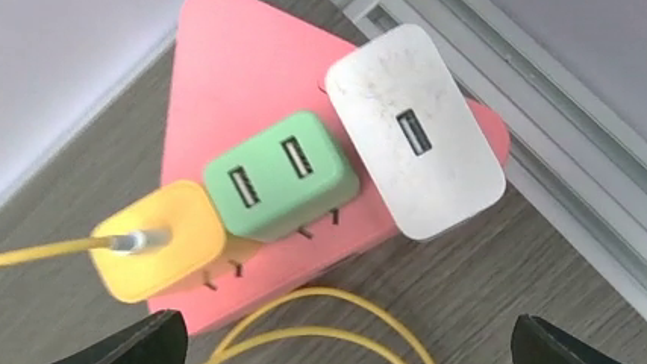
**If I'm looking into the lens and want the white plug at pixel column 417, row 137 moved next to the small green plug at pixel column 288, row 175, do I move it to my right or left?**
Right.

**If every pixel's y is replaced by the image height minus y, which side of the white plug at pixel column 417, row 137 does the small green plug at pixel column 288, row 175 land on, right or left?**
Left.

**Suppose you tipped the photo onto its side so its top edge faced right. Which of the small green plug at pixel column 288, row 175 or the yellow plug at pixel column 194, row 251 would sit nearer the left edge?**
The yellow plug.

**If the picture were mirrored top-to-bottom, would the yellow plug at pixel column 194, row 251 then sit nearer the bottom edge than the small green plug at pixel column 288, row 175?**
No.

